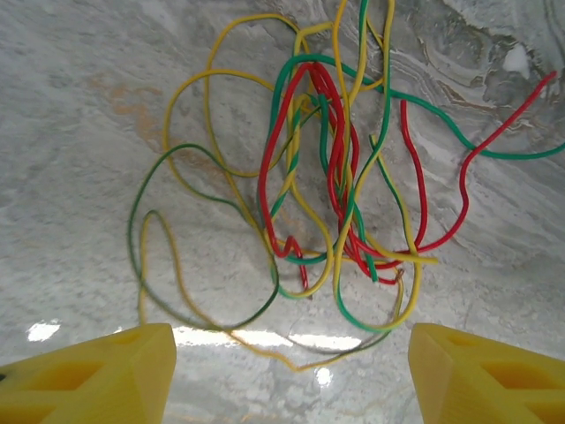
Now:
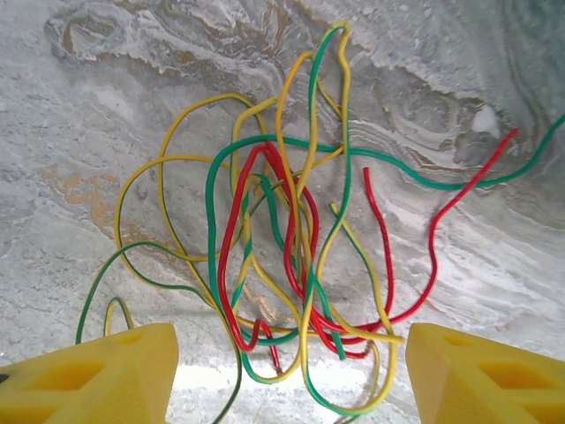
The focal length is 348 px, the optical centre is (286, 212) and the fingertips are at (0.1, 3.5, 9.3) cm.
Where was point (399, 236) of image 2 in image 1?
[427, 169]
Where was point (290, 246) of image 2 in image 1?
[333, 167]
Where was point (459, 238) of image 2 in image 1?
[484, 176]
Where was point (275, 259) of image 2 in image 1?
[310, 183]
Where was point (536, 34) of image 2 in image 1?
out of view
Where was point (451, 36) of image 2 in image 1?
out of view
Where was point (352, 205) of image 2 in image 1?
[386, 136]
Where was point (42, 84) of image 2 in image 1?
out of view
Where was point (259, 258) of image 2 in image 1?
[296, 181]
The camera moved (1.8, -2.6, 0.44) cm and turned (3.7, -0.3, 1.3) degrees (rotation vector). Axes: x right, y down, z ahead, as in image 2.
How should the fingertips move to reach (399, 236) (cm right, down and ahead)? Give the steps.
Match in image 1: (427, 169)
Lens distortion: small
With the camera's turn undone = (427, 169) rotated by (-3.7, 0.3, -1.3) degrees = (427, 188)
Shift in y = 188 - 236 = -48 px
Pixels from centre = 188 - 212 = -24 px
Depth = (focal length * move down - pixels from centre * move ahead) / shift = (348 * (-2.6) - (-24) * 0.44) / (-48) = (-904.8 - (-10.56)) / (-48) = -894.24 / (-48) = 18.6 cm
Right of the camera = (x - centre x) * depth / focal length = (399 - 286) * 18.6 / 348 = 6.0 cm
Down from the camera = (y - centre y) * depth / focal length = (236 - 212) * 18.6 / 348 = 1.3 cm
From the fingertips = (right, down, depth) - fingertips = (6.0, 1.3, 18.6) - (0.1, 3.5, 9.3) = (5.9, -2.2, 9.3) cm
Would the fingertips close on that exact spot? no
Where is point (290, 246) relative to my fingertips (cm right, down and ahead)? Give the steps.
Match in image 1: (333, 167)
Lens distortion: small
With the camera's turn undone = (333, 167) rotated by (-3.7, 0.3, -1.3) degrees = (334, 189)
Shift in y = 189 - 246 = -57 px
Pixels from centre = 189 - 212 = -23 px
Depth = (focal length * move down - pixels from centre * move ahead) / shift = (348 * (-2.6) - (-23) * 0.44) / (-57) = (-904.8 - (-10.12)) / (-57) = -894.68 / (-57) = 15.7 cm
Right of the camera = (x - centre x) * depth / focal length = (290 - 286) * 15.7 / 348 = 0.2 cm
Down from the camera = (y - centre y) * depth / focal length = (246 - 212) * 15.7 / 348 = 1.5 cm
From the fingertips = (right, down, depth) - fingertips = (0.2, 1.5, 15.7) - (0.1, 3.5, 9.3) = (0.1, -2.0, 6.4) cm
Would the fingertips close on that exact spot? no
